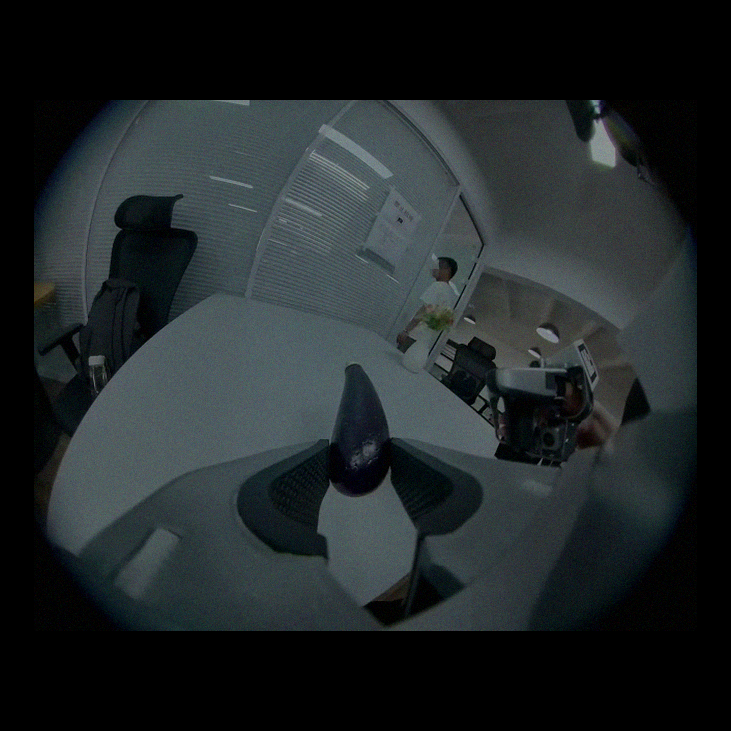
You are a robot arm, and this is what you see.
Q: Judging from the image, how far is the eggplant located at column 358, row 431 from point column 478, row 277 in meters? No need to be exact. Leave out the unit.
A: 2.51
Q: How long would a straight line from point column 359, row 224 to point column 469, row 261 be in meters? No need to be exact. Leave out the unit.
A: 1.65
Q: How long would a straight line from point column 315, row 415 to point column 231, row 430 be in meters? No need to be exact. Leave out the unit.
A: 0.14
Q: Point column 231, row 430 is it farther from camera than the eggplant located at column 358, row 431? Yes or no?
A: Yes.
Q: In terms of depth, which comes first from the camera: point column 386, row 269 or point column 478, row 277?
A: point column 386, row 269
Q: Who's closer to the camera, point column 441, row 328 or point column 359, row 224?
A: point column 441, row 328
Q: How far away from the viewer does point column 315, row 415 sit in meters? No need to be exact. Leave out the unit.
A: 0.26
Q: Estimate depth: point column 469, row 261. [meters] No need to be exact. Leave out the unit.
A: 1.57
